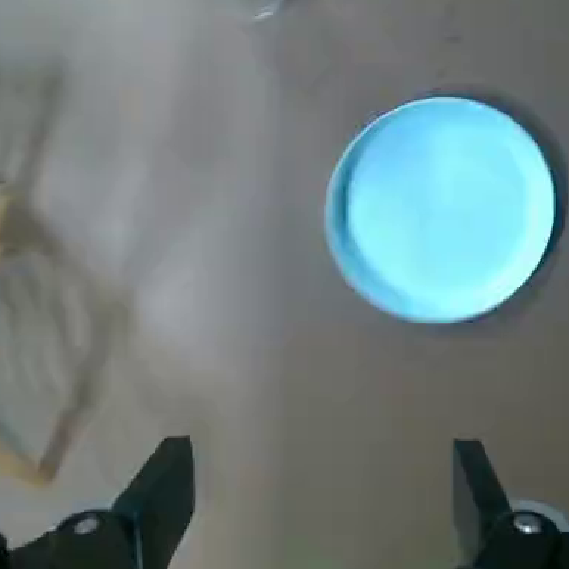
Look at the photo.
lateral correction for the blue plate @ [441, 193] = right
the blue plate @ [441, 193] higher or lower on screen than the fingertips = higher
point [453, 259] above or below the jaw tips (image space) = above
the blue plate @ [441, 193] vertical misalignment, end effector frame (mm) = 67 up
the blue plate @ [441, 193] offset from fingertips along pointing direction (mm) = 334
